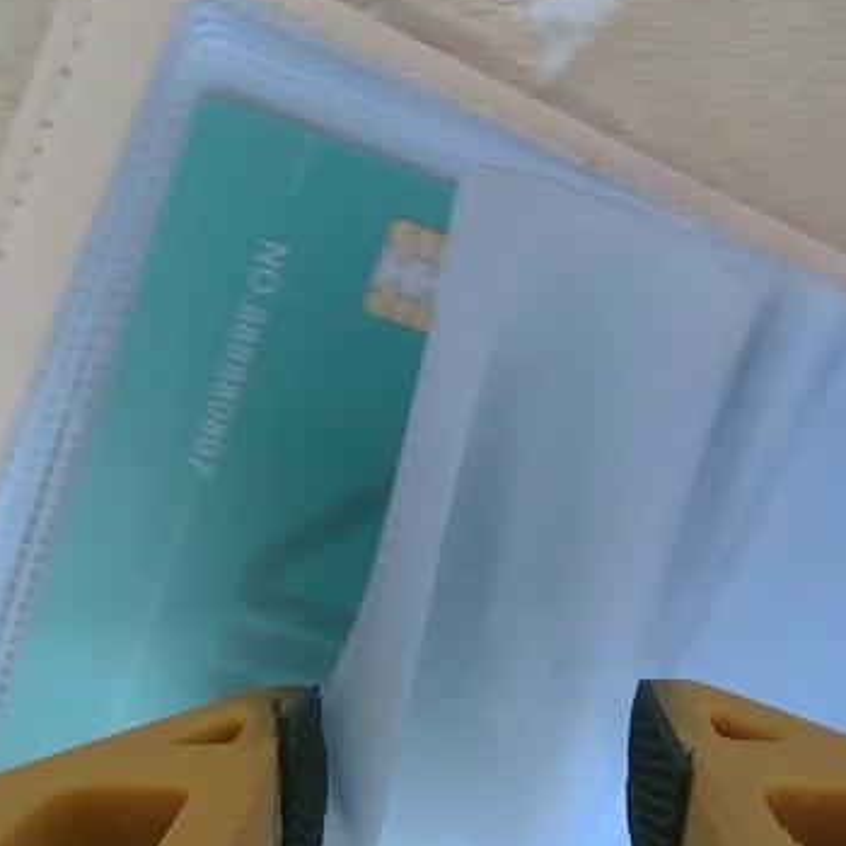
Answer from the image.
Query: Someone wants to drag the beige card holder at [73, 172] to the teal credit card at [213, 438]. Do they drag it right or left in the picture?
Result: right
Query: As seen in the frame, should the beige card holder at [73, 172] be carried up or down to reach the teal credit card at [213, 438]?
Result: down
